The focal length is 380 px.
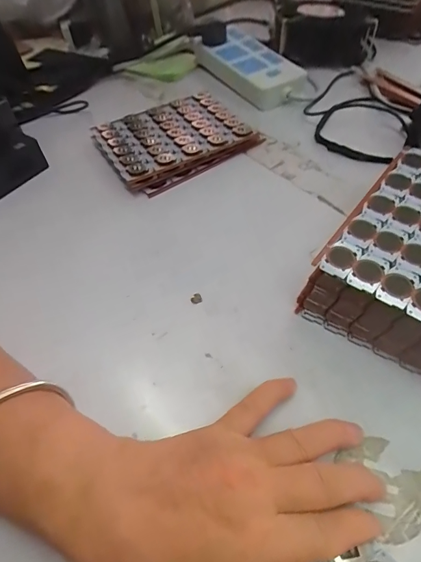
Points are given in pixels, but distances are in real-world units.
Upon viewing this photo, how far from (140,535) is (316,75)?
1.734 feet

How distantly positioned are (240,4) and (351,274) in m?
0.708

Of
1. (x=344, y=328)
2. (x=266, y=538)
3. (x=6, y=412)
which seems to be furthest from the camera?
(x=344, y=328)

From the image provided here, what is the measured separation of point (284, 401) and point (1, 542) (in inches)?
6.97

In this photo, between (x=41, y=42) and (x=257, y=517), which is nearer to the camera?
(x=257, y=517)

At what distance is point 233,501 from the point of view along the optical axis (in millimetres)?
167

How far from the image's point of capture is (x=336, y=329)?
27.0cm

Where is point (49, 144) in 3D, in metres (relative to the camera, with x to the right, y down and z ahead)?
(-0.181, -0.154, 0.424)

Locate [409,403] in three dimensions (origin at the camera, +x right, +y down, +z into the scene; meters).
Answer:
(0.127, 0.078, 0.240)

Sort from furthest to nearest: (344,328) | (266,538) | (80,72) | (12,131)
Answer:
(80,72) > (12,131) > (344,328) > (266,538)

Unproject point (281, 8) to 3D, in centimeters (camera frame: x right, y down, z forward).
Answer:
(9.7, -37.0, 51.2)

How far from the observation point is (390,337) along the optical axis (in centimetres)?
24.6

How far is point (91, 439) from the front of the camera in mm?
191

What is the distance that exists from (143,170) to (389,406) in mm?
288

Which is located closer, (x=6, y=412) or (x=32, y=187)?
(x=6, y=412)

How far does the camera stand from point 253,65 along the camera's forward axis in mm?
465

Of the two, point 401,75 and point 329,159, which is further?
point 401,75

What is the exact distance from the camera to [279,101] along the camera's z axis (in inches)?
17.71

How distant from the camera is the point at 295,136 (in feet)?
1.361

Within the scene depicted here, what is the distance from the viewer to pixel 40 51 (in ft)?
1.817

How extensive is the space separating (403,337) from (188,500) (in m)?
0.163

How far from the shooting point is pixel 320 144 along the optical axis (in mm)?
400

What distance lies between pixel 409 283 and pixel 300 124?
27.6 cm
